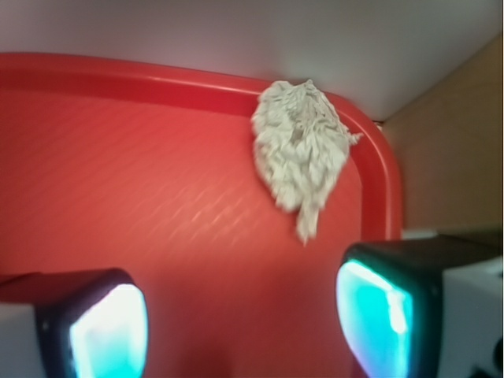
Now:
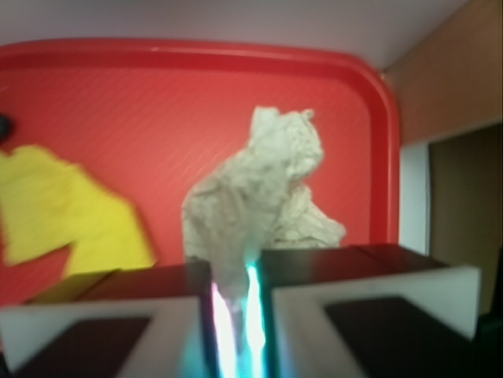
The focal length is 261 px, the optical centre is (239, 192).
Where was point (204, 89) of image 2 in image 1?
[116, 122]
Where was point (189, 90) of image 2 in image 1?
[96, 123]
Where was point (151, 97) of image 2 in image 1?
[45, 129]
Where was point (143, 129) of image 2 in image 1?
[29, 171]
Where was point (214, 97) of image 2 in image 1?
[129, 133]
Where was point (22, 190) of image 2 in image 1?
out of view
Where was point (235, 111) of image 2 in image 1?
[155, 153]
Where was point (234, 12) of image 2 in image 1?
[144, 20]
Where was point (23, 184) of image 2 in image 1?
out of view
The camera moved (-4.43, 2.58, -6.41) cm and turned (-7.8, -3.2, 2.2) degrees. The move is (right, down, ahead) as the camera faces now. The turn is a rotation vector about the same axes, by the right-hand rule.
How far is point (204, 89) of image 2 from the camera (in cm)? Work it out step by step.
Match in image 1: (116, 122)
Lens distortion: small
Without the rotation = (116, 122) rotated by (7.8, 3.2, -2.2) degrees = (125, 89)
Parallax in x = 125 - 204 = -79 px
Pixels from centre = 125 - 239 = -114 px
Depth = (focal length * move right - pixels from centre * move ahead) / parallax = (261 * (-4.43) - (-114) * (-6.41)) / (-79) = (-1156.23 - 730.74) / (-79) = -1886.97 / (-79) = 23.9 cm
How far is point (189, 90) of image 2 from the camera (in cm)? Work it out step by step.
Match in image 1: (96, 123)
Lens distortion: small
Without the rotation = (96, 123) rotated by (7.8, 3.2, -2.2) degrees = (105, 91)
Parallax in x = 105 - 189 = -84 px
Pixels from centre = 105 - 239 = -134 px
Depth = (focal length * move right - pixels from centre * move ahead) / parallax = (261 * (-4.43) - (-134) * (-6.41)) / (-84) = (-1156.23 - 858.94) / (-84) = -2015.17 / (-84) = 24.0 cm
